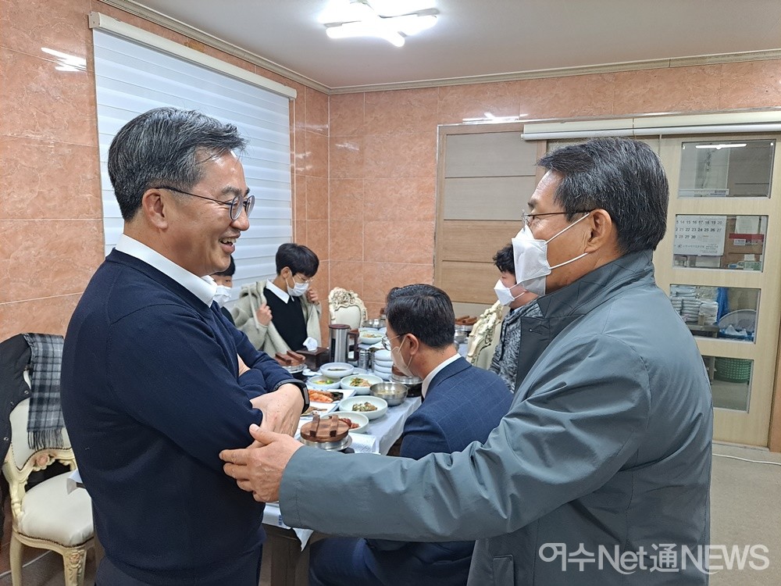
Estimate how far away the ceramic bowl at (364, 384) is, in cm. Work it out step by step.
Edges: (340, 381), (383, 381)
Real span ≈ 18.2 cm
Span in the image = 383 − 340 = 43 px
Focal length ≈ 540 px
Distance = focal length × real span / span in the image = 540 × 18.2 / 43 = 228.6 cm
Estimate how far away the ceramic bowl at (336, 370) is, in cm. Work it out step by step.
Edges: (319, 370), (354, 370)
Real span ≈ 16.0 cm
Span in the image = 354 − 319 = 35 px
Distance = focal length × real span / span in the image = 540 × 16.0 / 35 = 246.9 cm
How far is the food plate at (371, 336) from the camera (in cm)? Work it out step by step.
Edges: (359, 332), (384, 335)
Real span ≈ 14.6 cm
Span in the image = √((384 − 359)² + (335 − 332)²) = 25 px
Distance = focal length × real span / span in the image = 540 × 14.6 / 25 = 315.4 cm
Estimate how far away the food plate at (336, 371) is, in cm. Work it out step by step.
Edges: (319, 370), (353, 370)
Real span ≈ 15.9 cm
Span in the image = 353 − 319 = 34 px
Distance = focal length × real span / span in the image = 540 × 15.9 / 34 = 252.5 cm
